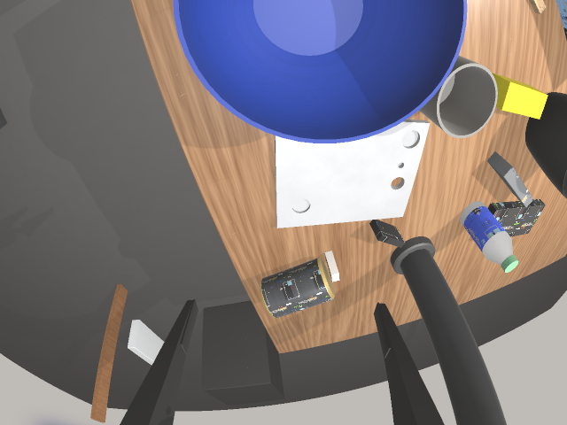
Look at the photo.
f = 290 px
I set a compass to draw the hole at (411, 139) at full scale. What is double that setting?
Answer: 27 mm.
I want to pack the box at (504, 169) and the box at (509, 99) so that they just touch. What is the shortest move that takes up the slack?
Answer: 83 mm.
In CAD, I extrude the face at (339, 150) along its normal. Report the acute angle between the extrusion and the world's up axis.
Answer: 0 deg.
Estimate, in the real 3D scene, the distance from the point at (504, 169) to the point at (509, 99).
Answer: 123 mm.
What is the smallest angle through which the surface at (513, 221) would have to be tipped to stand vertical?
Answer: 90 deg.
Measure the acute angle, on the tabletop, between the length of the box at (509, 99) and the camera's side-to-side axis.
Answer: 2 deg.
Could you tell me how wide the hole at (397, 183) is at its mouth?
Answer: 22 mm.
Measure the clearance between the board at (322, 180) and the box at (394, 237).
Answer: 5 mm.
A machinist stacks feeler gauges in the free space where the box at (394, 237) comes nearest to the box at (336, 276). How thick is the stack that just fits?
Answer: 79 mm.
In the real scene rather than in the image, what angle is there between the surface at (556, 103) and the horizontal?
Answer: 77 deg.
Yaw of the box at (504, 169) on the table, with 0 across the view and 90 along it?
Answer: 32 deg.
